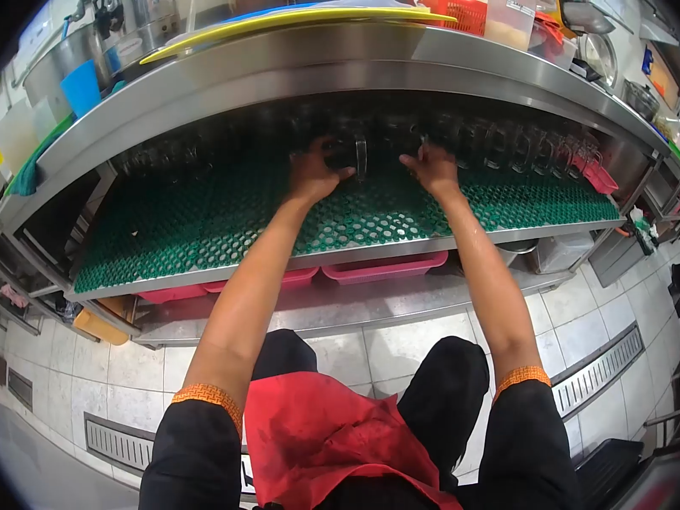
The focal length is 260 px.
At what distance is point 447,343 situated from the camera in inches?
20.27

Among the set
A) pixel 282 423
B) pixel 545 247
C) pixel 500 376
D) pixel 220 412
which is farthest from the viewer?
pixel 545 247

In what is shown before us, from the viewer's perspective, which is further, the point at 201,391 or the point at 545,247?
the point at 545,247

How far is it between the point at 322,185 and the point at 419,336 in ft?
2.16

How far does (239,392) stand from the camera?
0.24 meters

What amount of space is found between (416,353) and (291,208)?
66.6 centimetres

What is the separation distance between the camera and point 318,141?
0.46 m

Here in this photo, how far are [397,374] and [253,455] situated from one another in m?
0.52

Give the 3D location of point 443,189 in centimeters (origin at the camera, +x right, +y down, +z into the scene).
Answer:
(16.2, -10.5, 38.2)

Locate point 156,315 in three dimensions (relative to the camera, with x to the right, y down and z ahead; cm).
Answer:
(-67.3, 21.2, 76.2)

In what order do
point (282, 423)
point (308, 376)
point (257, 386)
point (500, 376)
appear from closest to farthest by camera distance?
1. point (500, 376)
2. point (282, 423)
3. point (257, 386)
4. point (308, 376)

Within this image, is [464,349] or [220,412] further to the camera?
[464,349]

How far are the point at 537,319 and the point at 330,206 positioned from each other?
98.9cm

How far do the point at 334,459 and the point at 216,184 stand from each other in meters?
0.65

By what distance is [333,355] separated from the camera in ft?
2.73

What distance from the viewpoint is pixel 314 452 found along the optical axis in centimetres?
40.0

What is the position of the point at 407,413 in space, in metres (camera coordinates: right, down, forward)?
(0.135, 0.323, 0.450)

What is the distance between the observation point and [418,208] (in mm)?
474

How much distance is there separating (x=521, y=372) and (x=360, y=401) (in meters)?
0.40

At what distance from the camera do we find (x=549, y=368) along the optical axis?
2.319 feet

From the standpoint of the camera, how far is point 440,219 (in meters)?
0.45

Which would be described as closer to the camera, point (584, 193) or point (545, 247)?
point (584, 193)

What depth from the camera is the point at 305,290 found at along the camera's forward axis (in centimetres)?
79.7
